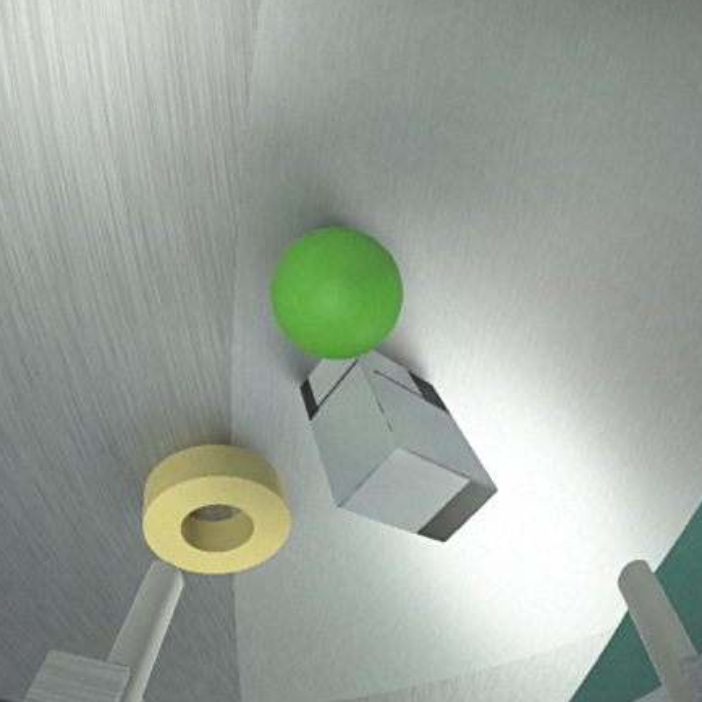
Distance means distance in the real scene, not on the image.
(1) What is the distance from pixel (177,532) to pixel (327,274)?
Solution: about 14 cm
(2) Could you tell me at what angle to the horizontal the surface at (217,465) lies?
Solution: about 90 deg
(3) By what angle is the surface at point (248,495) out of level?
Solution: about 0 deg
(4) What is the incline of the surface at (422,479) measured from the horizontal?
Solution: about 0 deg
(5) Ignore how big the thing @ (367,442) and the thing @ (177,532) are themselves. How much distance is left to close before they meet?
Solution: about 4 cm
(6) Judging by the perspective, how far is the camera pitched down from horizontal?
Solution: about 56 deg
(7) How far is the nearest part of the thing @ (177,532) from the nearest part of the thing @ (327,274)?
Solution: about 6 cm
